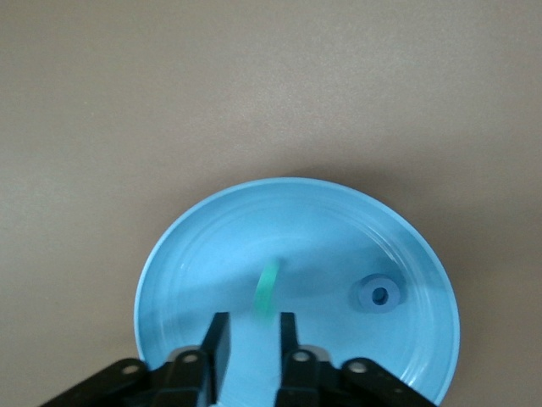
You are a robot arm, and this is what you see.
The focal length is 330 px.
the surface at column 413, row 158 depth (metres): 0.20
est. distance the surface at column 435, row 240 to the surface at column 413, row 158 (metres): 0.05
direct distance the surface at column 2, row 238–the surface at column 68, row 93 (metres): 0.12
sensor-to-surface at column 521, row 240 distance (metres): 0.20
